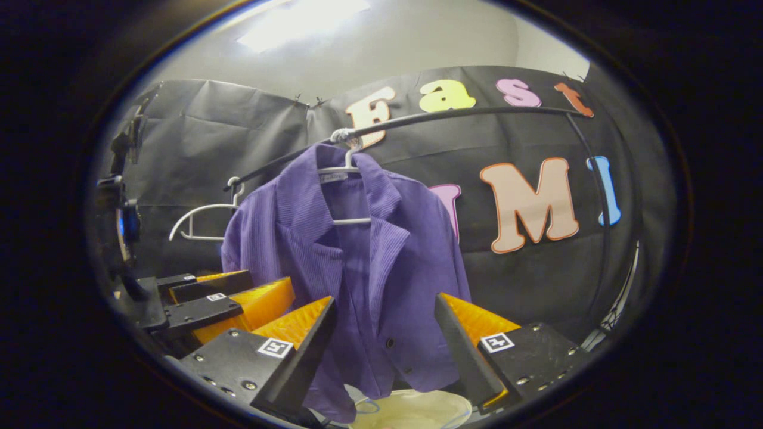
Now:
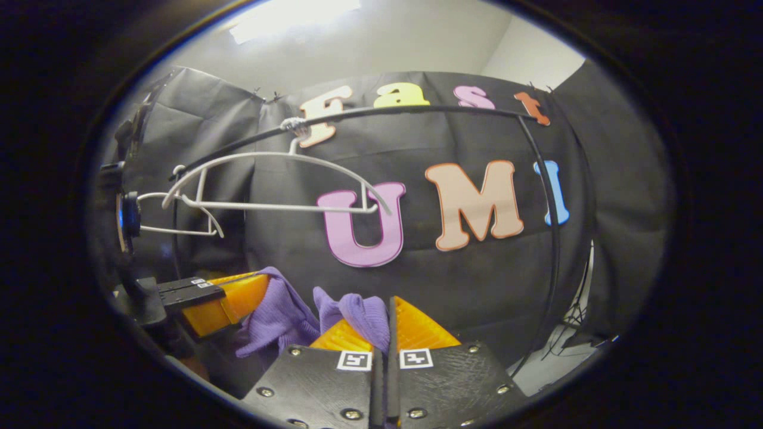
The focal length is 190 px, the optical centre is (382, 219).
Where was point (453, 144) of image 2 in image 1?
[505, 142]
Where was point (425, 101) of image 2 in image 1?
[471, 98]
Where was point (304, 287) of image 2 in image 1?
hidden
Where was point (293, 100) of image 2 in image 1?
[337, 104]
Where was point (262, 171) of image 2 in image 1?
hidden
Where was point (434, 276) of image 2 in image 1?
[489, 279]
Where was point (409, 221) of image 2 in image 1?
[465, 223]
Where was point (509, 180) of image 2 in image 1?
[564, 179]
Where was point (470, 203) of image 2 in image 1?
[526, 204]
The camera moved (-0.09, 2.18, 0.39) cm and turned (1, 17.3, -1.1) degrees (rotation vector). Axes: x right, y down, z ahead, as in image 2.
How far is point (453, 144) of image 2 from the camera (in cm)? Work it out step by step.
Match in image 1: (505, 142)
Lens distortion: too large to triangulate
Depth ≈ 60.1 cm
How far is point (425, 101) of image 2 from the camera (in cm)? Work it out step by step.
Match in image 1: (471, 98)
Lens distortion: too large to triangulate
Depth ≈ 65.3 cm
